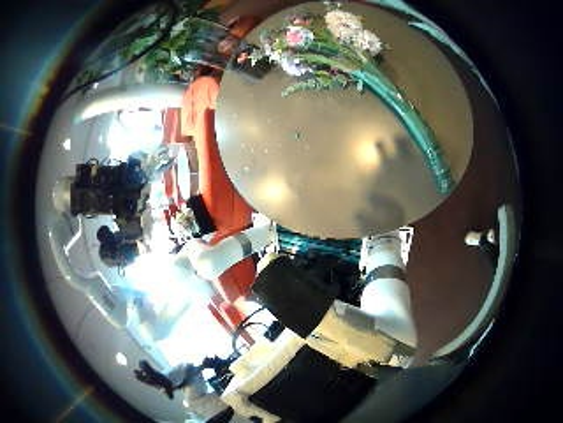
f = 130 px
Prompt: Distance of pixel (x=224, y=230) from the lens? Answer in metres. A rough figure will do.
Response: 1.22

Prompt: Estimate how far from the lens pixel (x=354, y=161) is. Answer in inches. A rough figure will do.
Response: 10

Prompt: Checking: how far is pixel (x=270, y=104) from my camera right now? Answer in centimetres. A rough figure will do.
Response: 34

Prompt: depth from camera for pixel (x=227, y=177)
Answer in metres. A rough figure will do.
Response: 1.03

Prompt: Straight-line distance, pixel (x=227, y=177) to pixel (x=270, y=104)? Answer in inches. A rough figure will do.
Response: 31

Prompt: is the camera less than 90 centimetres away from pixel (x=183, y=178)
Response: no

